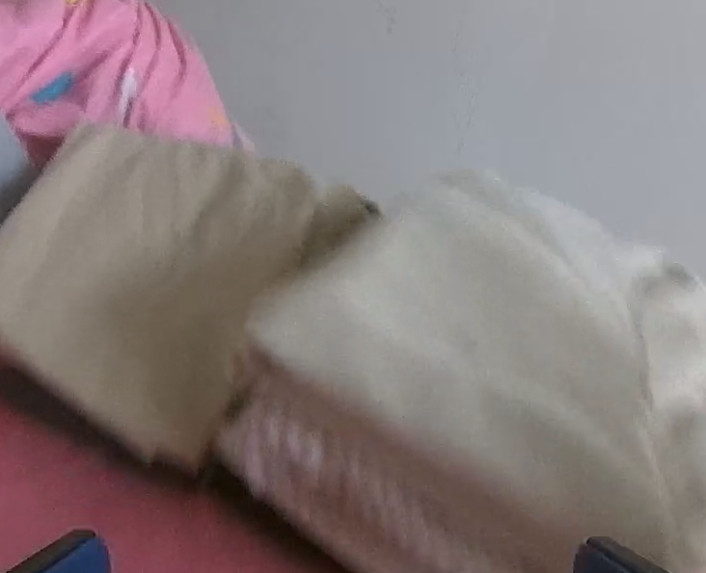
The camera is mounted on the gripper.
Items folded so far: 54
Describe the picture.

A blurry view shows folded beige, cream and pink fabric items on a reddish surface, with a pink patterned cloth behind them and a pale grey wall in the background.

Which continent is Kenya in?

Africa

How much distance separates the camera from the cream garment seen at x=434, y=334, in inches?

It's about 14.1 inches away.

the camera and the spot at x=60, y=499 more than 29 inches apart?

no

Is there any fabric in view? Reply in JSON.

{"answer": "yes"}

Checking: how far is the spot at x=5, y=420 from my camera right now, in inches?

Somewhere near 18.9 inches.

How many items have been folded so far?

54 items

